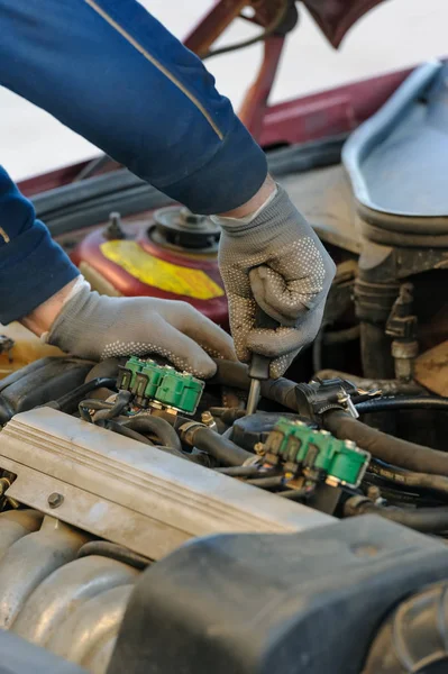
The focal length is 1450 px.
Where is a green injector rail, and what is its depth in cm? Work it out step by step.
Location: (316, 454)
Opposite edges: (267, 437), (365, 470)
Span in the image = √((365 - 267)² + (470 - 437)²) = 103 px
True span ≈ 7.3 cm
Distance from the camera = focal length × true span / span in the image = 1450 × 7.3 / 103 = 102.8 cm
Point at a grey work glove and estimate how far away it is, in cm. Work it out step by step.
Location: (275, 281)
Opposite edges: (277, 187), (277, 375)
Span in the image = 375 - 187 = 188 px
True span ≈ 16.3 cm
Distance from the camera = focal length × true span / span in the image = 1450 × 16.3 / 188 = 125.7 cm
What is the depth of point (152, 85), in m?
1.144
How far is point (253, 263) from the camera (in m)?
1.259
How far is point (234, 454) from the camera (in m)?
1.118
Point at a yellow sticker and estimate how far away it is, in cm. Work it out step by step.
Location: (161, 271)
Opposite edges: (101, 246), (221, 295)
Span in the image = √((221 - 101)² + (295 - 246)²) = 130 px
True span ≈ 14.1 cm
Distance from the camera = focal length × true span / span in the image = 1450 × 14.1 / 130 = 157.3 cm
